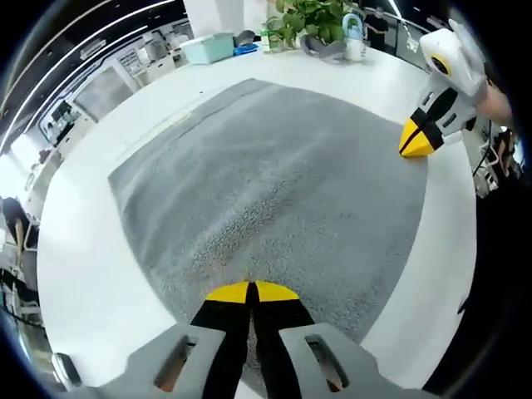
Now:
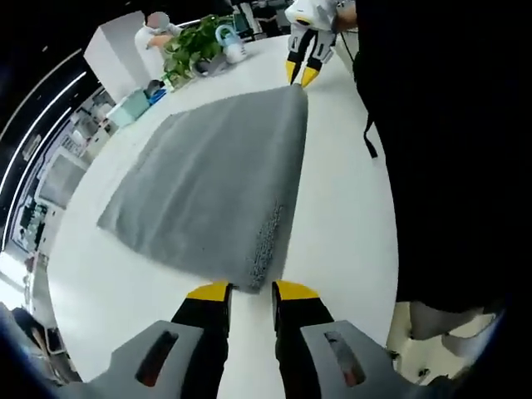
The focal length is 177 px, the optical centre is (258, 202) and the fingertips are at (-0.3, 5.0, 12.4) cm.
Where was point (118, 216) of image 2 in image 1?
[134, 191]
